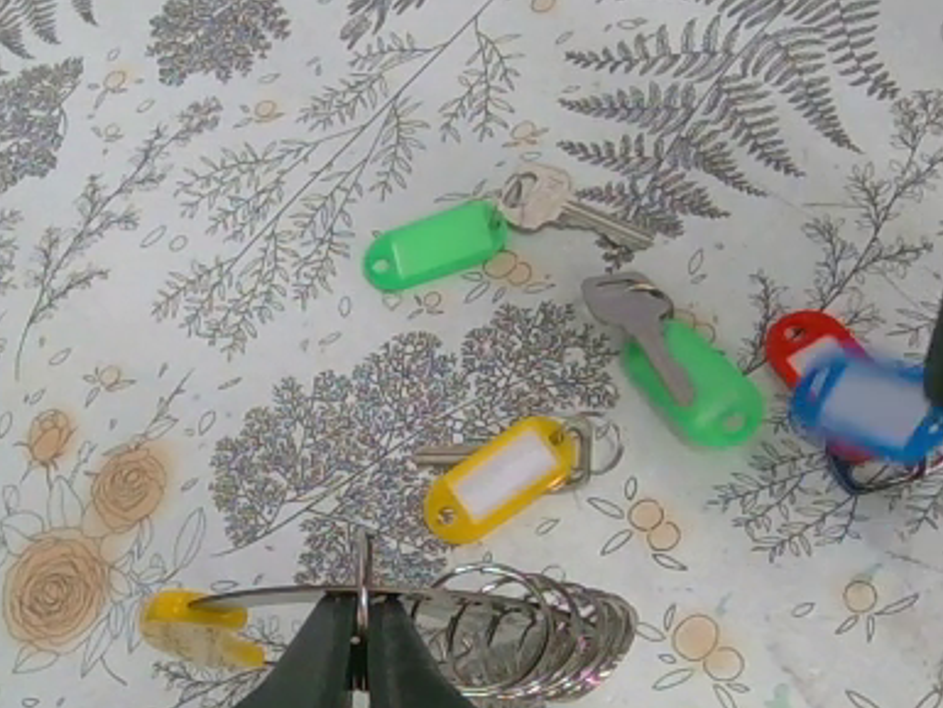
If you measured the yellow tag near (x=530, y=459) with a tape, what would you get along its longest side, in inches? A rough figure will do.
2 inches

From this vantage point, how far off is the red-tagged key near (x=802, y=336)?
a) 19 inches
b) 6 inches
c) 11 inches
c

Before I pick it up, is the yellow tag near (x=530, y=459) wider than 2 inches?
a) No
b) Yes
a

